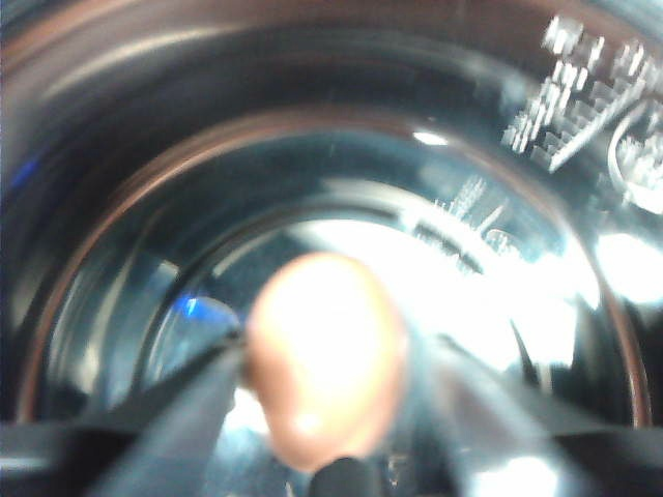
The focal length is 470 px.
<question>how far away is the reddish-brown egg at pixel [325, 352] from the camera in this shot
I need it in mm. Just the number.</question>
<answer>122</answer>
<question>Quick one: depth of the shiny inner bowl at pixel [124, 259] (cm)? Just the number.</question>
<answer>17.2</answer>
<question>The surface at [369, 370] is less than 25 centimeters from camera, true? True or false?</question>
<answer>True.</answer>
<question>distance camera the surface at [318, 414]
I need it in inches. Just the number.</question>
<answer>4.6</answer>
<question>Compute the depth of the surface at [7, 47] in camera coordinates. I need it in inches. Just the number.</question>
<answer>4.3</answer>
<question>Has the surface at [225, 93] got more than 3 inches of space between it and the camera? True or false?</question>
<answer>True.</answer>
